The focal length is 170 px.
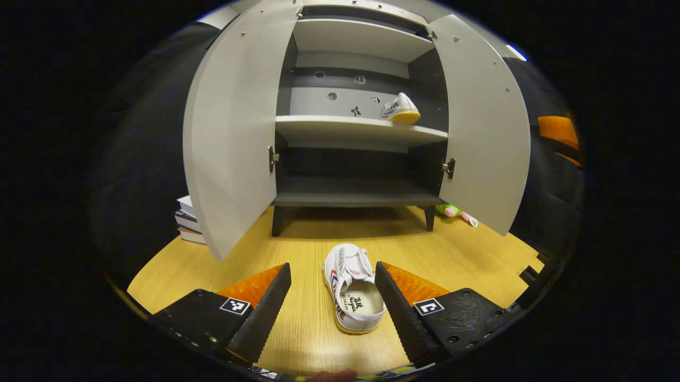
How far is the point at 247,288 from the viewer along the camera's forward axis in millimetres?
92

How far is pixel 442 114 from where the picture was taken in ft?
1.284

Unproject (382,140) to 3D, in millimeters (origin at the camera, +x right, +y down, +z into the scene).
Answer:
(146, -197, 534)

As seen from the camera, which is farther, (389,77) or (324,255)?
(389,77)

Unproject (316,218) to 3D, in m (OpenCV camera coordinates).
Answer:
(-0.069, 0.094, 0.524)

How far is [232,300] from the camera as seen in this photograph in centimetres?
6.6

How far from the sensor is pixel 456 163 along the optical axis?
0.365 m

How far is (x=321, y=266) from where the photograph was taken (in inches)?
12.80

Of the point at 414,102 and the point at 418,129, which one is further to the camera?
the point at 414,102

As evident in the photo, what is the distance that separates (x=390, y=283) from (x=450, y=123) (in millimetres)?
480

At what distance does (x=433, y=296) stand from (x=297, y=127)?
435mm

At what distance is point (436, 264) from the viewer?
0.314 meters

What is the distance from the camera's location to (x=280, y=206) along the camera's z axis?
0.412 m

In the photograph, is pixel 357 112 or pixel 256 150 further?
pixel 357 112

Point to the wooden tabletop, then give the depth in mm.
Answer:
(467, 254), 330 mm

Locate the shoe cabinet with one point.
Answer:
[366, 37]

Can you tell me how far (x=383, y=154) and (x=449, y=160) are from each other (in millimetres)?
283

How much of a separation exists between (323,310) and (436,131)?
521mm

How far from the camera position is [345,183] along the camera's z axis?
535 millimetres
